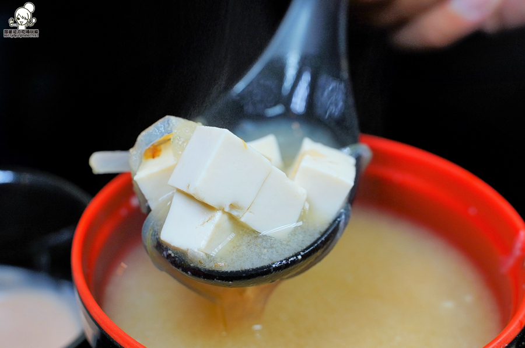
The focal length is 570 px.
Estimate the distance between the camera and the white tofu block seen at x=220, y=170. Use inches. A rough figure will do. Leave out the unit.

5

